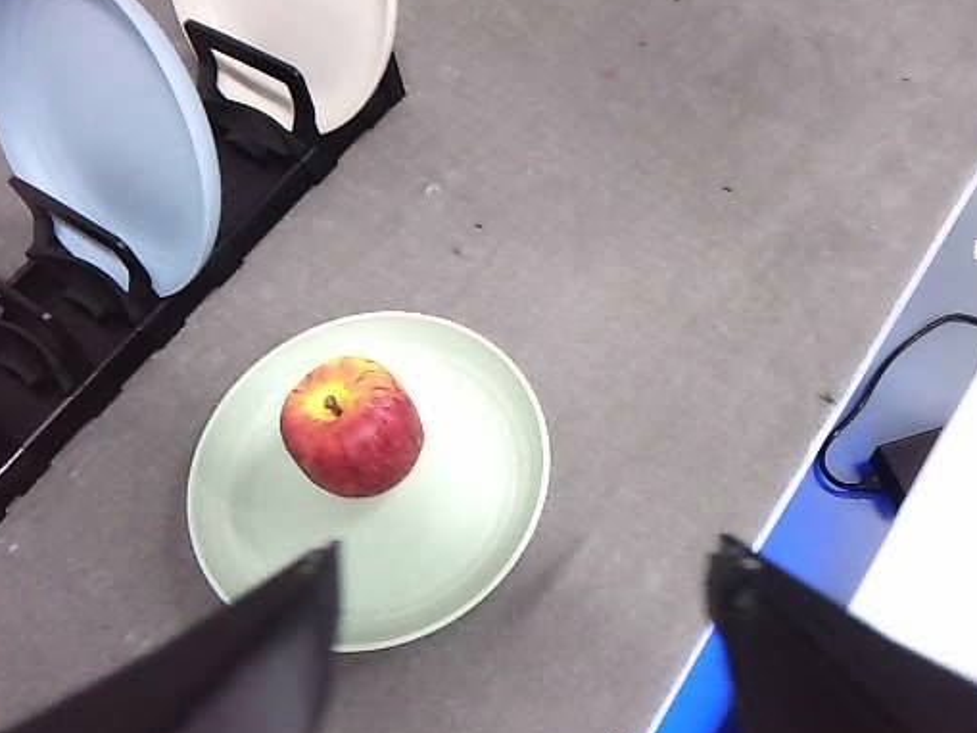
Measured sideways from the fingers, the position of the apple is 9.0 centimeters to the left.
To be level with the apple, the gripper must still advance 30.1 centimeters.
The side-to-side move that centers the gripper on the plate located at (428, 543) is 5.4 centimeters to the left.
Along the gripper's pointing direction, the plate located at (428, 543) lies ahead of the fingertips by 30.4 centimeters.
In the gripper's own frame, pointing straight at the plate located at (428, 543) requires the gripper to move down.
